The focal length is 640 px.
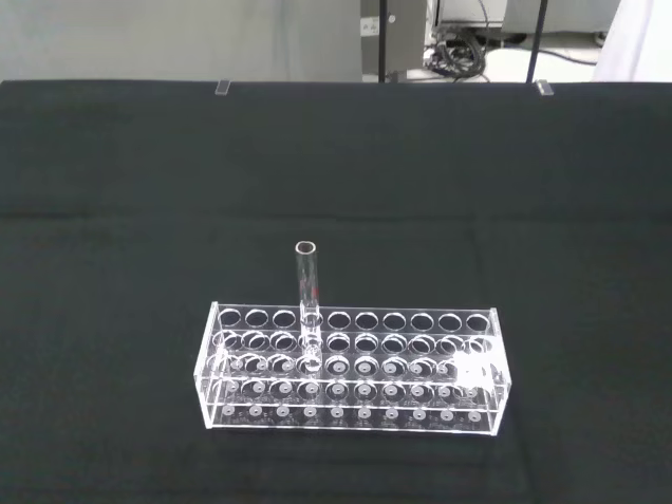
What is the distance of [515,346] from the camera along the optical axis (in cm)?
62.7

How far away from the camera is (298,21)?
161.6 centimetres

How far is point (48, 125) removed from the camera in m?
0.935

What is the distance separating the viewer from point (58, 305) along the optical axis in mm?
670

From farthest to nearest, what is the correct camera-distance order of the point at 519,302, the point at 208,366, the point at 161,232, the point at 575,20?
the point at 575,20 → the point at 161,232 → the point at 519,302 → the point at 208,366

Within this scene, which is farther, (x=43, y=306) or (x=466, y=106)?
(x=466, y=106)

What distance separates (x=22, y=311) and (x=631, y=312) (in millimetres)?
619

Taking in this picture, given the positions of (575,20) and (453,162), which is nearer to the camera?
(453,162)

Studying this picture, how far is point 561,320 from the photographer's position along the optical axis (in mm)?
651

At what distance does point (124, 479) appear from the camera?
52.8 centimetres

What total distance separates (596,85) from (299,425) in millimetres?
754

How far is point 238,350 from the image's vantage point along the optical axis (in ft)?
1.864

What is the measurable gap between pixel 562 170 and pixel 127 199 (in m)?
0.556

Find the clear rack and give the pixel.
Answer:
(352, 369)

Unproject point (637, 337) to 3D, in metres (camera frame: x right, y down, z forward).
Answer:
(0.295, 0.084, 0.635)

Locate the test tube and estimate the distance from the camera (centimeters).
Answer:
(306, 300), 53.6 centimeters

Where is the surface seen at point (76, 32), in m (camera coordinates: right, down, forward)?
(-0.592, -0.503, 1.492)

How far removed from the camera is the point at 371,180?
0.832 m

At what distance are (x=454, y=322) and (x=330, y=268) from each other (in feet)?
0.603
